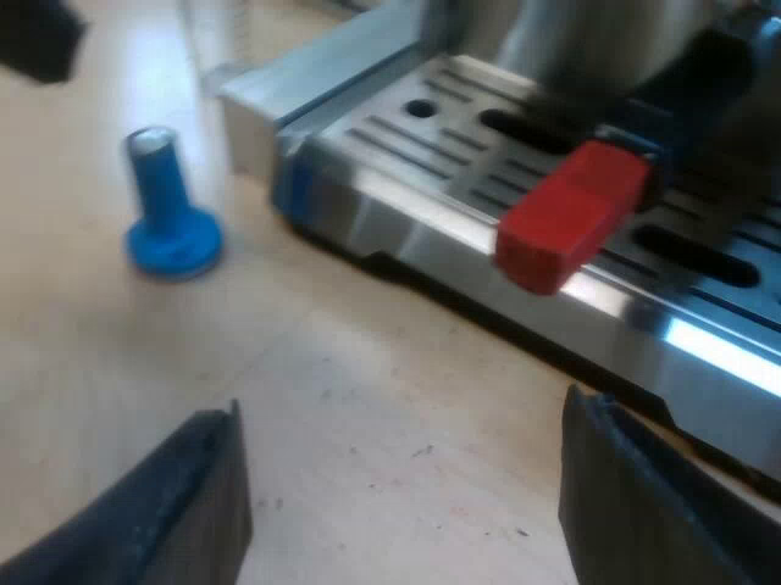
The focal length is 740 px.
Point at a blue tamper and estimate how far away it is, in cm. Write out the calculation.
Location: (169, 207)
Edges: (175, 133), (175, 279)
Size in pixels = 279 − 133 = 146 px
Physical size ≈ 7.5 cm
Depth = focal length × physical size / size in pixels = 740 × 7.5 / 146 = 38.0 cm
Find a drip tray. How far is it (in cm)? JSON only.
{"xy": [464, 159], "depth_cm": 37.7}
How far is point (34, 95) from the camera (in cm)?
53.0
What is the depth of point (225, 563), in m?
0.105
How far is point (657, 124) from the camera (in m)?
0.216
